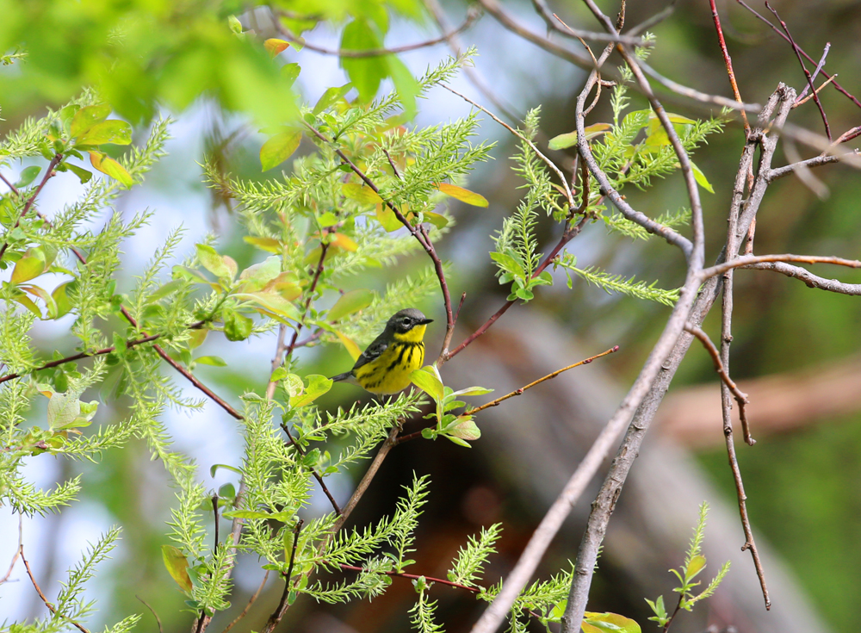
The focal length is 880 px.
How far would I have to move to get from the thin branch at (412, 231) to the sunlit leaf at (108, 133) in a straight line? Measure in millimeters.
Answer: 248 millimeters
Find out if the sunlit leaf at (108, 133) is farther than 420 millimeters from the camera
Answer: Yes
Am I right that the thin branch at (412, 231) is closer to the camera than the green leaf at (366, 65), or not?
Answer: No
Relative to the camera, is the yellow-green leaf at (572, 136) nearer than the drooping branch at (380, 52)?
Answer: No
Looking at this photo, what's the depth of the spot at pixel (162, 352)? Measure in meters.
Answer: 0.672 meters
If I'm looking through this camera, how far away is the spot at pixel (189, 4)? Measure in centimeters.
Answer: 50.3 centimeters
